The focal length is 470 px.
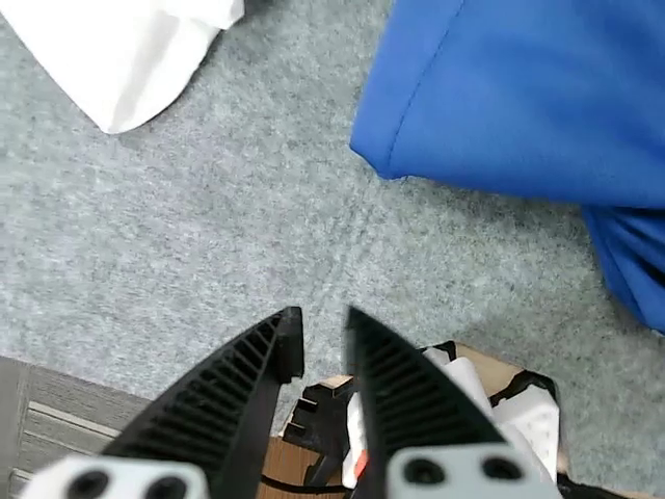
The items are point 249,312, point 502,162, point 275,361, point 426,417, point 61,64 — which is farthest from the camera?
point 249,312

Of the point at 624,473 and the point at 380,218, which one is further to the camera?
the point at 624,473

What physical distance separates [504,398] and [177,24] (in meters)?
0.21

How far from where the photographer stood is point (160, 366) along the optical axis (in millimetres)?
236

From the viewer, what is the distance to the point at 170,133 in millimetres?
195

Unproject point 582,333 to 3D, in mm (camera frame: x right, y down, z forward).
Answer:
(118, 40, 214)

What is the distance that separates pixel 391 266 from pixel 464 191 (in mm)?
44

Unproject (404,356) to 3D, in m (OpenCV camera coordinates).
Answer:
(0.019, 0.025, 0.105)

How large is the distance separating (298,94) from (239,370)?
0.388ft

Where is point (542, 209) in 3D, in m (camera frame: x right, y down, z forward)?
(0.092, -0.014, 0.195)

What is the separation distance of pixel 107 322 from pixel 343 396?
0.12 metres

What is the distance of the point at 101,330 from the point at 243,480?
16.9cm

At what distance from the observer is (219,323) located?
225 millimetres

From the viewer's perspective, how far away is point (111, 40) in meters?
0.17

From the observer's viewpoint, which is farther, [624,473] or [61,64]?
[624,473]

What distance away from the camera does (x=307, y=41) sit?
18.0cm

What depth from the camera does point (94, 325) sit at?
23.0 centimetres

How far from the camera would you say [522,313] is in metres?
0.21

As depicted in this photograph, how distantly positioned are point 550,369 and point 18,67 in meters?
0.26

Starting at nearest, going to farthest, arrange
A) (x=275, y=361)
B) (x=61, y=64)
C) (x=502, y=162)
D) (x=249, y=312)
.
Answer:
(x=275, y=361)
(x=502, y=162)
(x=61, y=64)
(x=249, y=312)

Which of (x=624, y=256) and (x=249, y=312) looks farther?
(x=249, y=312)

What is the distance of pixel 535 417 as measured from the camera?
0.699 feet

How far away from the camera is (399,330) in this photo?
0.709ft
